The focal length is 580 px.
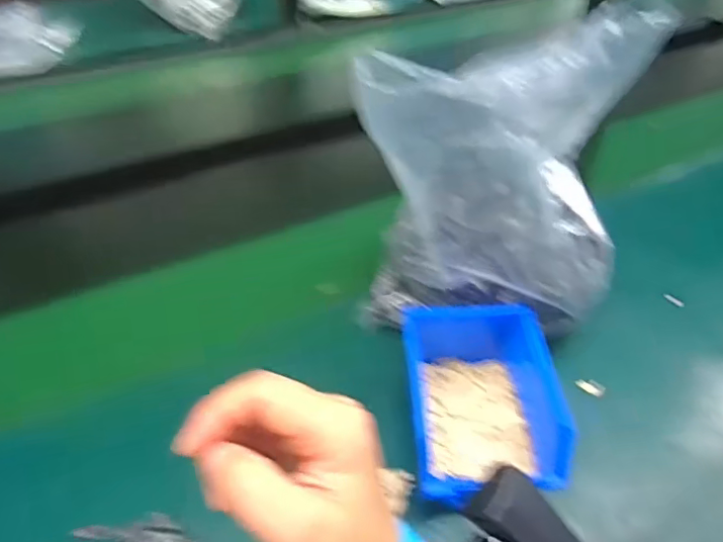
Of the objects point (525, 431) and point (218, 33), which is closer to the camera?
point (525, 431)

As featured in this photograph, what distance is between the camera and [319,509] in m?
0.21

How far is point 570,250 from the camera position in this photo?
0.47m

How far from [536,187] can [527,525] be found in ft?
1.01

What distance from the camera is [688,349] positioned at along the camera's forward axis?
1.870 ft

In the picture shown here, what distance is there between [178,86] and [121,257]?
1.345 feet

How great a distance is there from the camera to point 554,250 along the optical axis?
468 millimetres

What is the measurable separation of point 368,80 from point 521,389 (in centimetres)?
28.1

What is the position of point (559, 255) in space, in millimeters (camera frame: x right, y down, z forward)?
(162, -13, 465)

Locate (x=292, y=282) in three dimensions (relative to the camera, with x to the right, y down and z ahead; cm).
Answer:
(-7.9, 1.4, 68.0)

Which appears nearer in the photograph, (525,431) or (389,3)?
(525,431)

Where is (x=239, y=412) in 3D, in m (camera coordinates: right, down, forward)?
(-0.047, 0.055, 0.226)

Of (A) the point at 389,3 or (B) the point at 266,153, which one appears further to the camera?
(A) the point at 389,3

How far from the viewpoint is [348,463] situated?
0.728 feet

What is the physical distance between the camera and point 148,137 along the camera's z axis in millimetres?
1211

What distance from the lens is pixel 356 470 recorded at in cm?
22.3

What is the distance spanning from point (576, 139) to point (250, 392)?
0.38 metres

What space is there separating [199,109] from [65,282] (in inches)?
18.18

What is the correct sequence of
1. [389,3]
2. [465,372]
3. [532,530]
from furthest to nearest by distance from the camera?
[389,3], [465,372], [532,530]

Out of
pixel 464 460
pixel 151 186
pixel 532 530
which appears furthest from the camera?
pixel 151 186

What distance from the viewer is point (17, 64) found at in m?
0.93

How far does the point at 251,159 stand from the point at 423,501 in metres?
0.66

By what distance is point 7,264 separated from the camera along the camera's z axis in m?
0.89
